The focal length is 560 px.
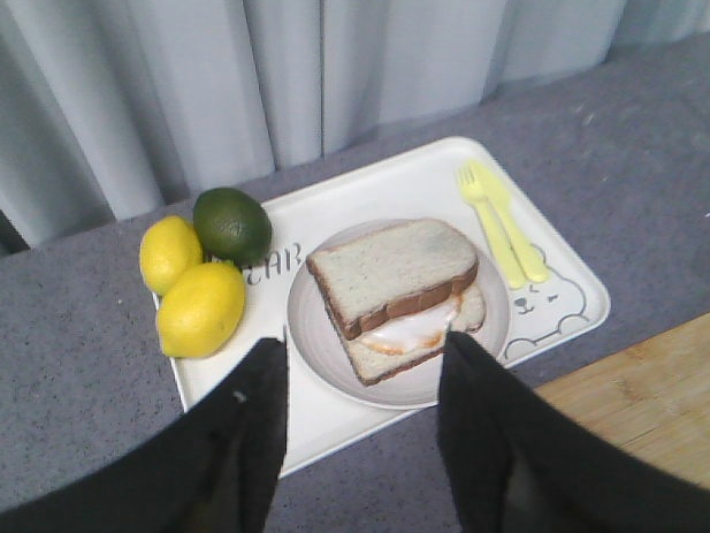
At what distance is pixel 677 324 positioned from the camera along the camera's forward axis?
1.648 feet

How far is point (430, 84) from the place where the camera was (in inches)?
26.79

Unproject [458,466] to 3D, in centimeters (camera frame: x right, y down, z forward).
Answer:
(1.8, 3.5, 10.1)

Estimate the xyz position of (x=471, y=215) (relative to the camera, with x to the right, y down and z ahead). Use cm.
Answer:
(12.0, -5.3, 58.2)

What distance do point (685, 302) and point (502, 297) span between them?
170 millimetres

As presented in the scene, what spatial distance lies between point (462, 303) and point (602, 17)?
0.446m

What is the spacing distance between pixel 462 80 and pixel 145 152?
14.78 inches

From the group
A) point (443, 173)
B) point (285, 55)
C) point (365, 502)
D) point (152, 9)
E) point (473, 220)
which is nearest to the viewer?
point (365, 502)

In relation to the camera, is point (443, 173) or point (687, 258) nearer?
point (687, 258)

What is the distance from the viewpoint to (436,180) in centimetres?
61.3

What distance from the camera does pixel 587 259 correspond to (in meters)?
0.548

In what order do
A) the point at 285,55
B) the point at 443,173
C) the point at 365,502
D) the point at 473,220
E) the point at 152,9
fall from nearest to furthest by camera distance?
the point at 365,502, the point at 152,9, the point at 285,55, the point at 473,220, the point at 443,173

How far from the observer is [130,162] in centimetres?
55.5

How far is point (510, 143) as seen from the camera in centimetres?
64.8

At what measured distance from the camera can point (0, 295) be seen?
0.545 meters

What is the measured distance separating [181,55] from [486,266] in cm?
33.2

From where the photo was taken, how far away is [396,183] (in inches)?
24.10

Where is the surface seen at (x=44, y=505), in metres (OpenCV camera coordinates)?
(-0.034, 0.026, 0.063)

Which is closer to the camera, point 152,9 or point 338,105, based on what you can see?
point 152,9

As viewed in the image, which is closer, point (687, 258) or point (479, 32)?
point (687, 258)

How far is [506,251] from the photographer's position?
0.546m

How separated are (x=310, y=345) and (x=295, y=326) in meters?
0.022

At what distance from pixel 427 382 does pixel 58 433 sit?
0.301 m
